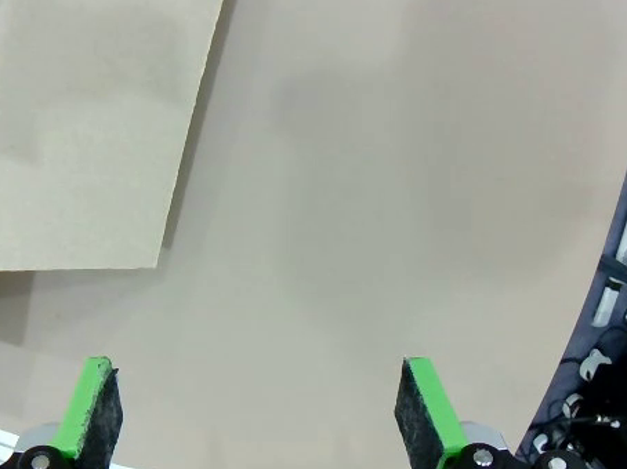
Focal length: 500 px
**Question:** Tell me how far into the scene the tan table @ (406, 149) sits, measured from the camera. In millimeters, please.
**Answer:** Roughly 327 millimeters.

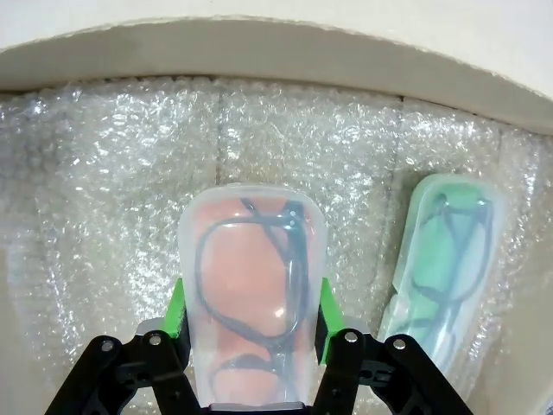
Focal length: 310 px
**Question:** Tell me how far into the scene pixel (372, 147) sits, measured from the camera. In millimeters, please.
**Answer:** Roughly 165 millimeters.

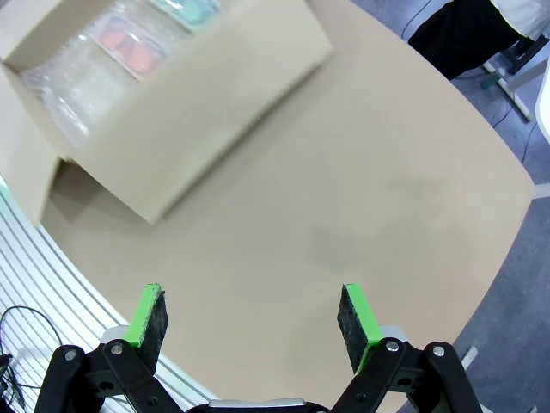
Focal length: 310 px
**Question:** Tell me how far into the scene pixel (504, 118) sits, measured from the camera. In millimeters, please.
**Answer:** Roughly 1346 millimeters.

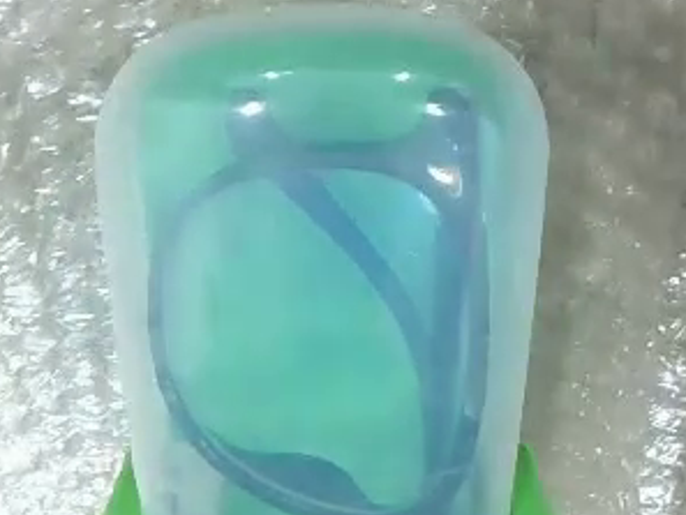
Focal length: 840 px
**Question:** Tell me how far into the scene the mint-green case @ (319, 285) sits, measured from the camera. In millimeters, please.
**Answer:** Roughly 107 millimeters.

